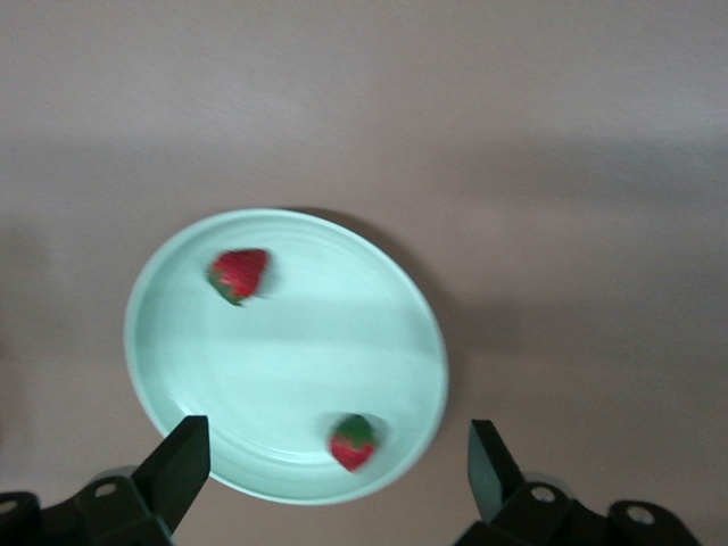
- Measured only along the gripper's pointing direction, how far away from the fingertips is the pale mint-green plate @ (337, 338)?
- around 11.7cm
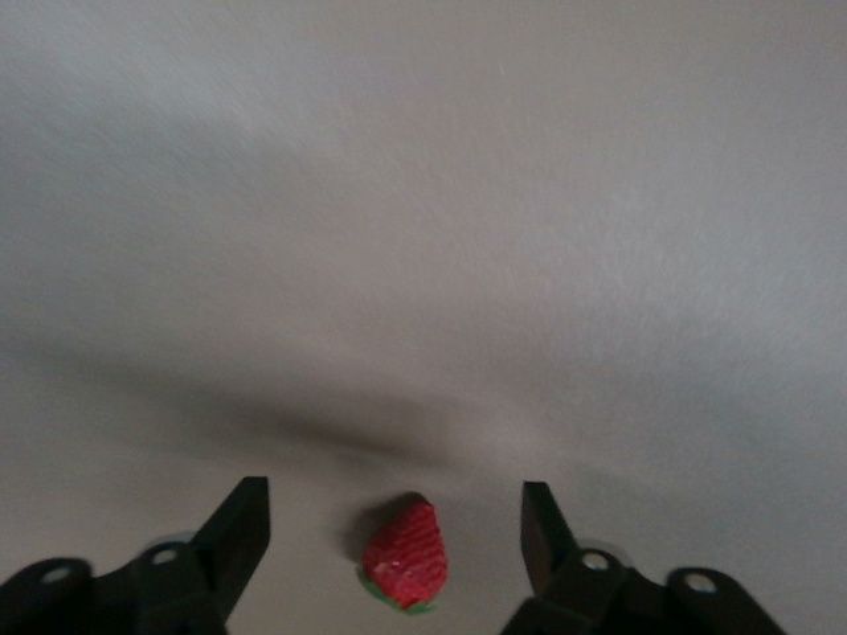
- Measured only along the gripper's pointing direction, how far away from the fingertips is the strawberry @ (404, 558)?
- around 1.7cm
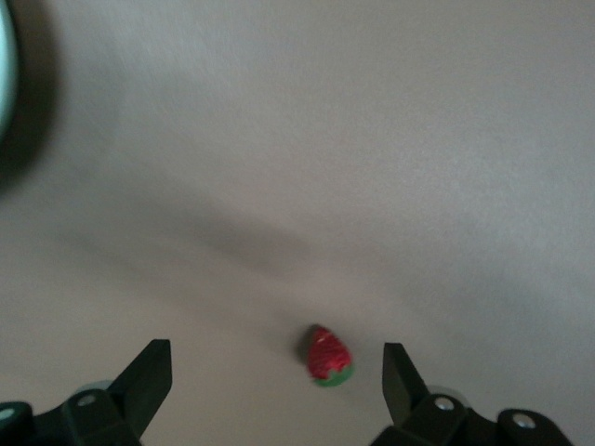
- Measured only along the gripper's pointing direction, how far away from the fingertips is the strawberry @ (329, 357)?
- around 6.9cm
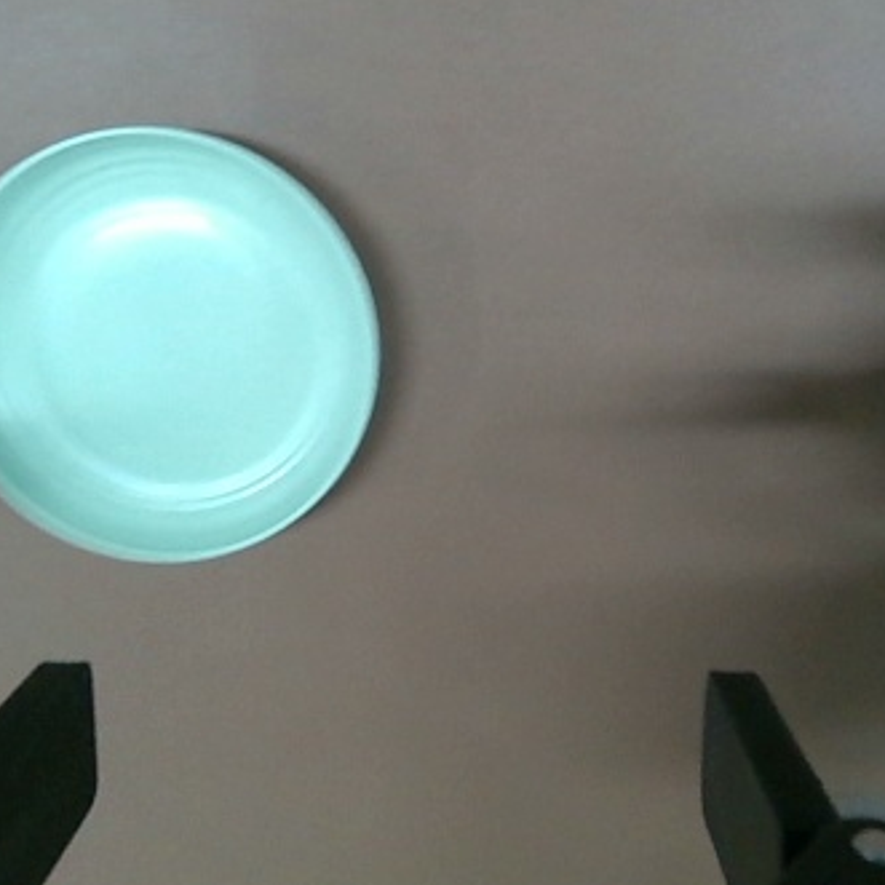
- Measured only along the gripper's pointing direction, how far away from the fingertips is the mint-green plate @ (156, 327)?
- around 32.0cm
